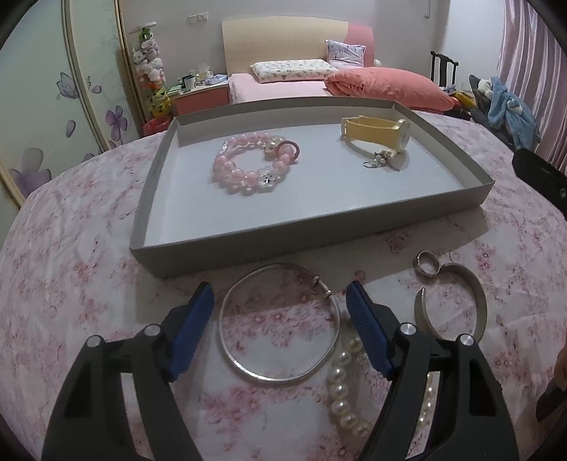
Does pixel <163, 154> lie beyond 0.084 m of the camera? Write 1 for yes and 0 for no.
1
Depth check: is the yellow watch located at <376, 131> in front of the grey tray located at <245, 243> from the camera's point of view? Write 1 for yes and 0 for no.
0
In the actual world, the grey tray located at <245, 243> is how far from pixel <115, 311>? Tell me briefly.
Looks like 0.110 m.
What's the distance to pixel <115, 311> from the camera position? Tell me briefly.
Depth: 0.117 m.
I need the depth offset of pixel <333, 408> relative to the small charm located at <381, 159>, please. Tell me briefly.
Looks like -0.130 m.
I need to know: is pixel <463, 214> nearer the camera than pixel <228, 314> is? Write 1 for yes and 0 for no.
0
